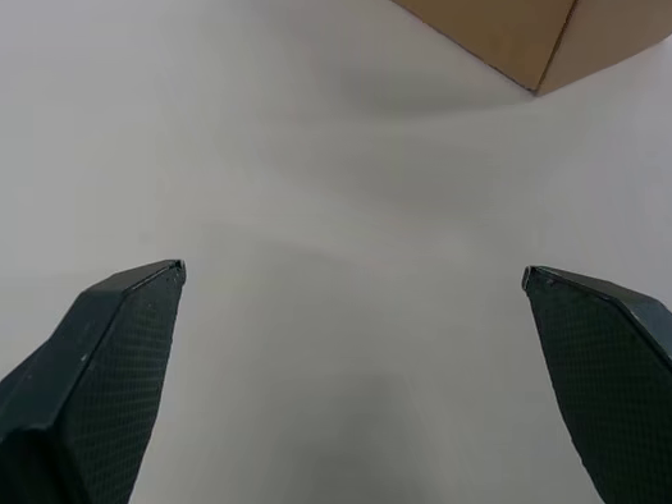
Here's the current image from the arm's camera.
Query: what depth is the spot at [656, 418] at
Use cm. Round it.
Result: That's 6 centimeters.
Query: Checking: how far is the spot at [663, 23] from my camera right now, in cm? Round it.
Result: 22 centimeters from the camera.
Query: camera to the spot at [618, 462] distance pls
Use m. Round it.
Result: 0.07 meters or so.
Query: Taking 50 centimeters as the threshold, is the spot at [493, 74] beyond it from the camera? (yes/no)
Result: no
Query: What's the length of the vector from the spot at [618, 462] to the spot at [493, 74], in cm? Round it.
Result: I get 18 centimeters.
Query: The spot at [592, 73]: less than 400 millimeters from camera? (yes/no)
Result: yes
